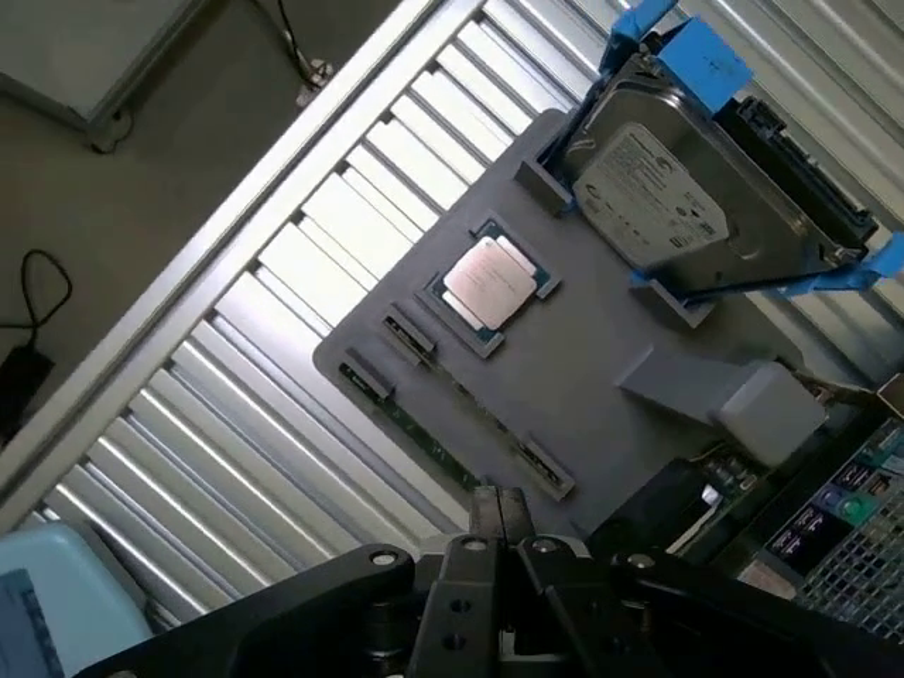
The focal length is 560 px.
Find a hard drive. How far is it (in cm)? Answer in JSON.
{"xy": [704, 218], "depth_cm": 21.8}
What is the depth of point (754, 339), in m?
0.328
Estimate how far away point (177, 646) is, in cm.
7.6
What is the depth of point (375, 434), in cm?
33.9
